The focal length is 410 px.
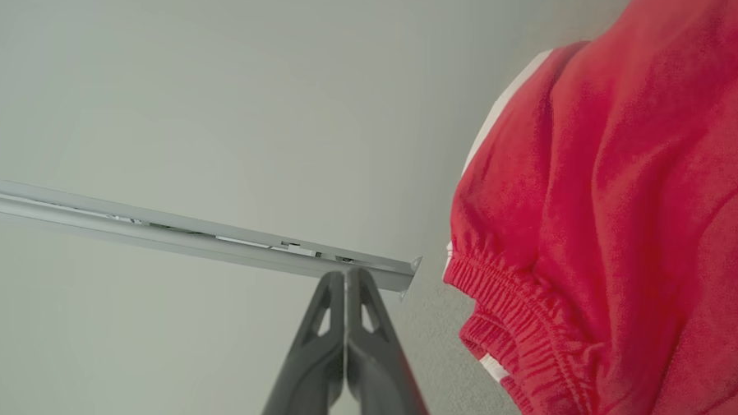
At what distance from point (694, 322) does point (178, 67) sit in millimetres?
628

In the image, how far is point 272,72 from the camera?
592 mm

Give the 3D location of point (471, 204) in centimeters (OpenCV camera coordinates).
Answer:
(4.6, -0.1, 19.1)

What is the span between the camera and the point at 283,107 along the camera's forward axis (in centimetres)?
61.8

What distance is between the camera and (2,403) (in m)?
0.818

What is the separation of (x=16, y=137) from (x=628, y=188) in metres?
0.776

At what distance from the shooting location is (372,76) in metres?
0.612

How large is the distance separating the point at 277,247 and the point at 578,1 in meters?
0.583

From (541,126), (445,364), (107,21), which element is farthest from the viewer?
(107,21)

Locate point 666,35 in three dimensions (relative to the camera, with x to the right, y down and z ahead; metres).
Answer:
(0.091, -0.053, 0.134)

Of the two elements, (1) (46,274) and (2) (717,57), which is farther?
(1) (46,274)

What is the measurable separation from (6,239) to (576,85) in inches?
34.11

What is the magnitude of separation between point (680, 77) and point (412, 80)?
1.687ft

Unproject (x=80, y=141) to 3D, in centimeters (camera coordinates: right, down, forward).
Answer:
(-44.4, -10.2, 60.2)

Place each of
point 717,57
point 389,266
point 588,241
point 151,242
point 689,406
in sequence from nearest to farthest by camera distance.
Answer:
point 689,406 → point 717,57 → point 588,241 → point 151,242 → point 389,266

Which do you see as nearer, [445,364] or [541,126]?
[541,126]

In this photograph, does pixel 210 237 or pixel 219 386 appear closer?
pixel 210 237

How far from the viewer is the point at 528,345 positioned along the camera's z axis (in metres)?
0.147

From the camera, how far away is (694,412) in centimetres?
10.4

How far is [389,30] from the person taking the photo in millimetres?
587

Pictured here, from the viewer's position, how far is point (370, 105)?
2.077ft

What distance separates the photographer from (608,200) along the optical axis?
135 millimetres

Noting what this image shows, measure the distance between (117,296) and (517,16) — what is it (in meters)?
0.818
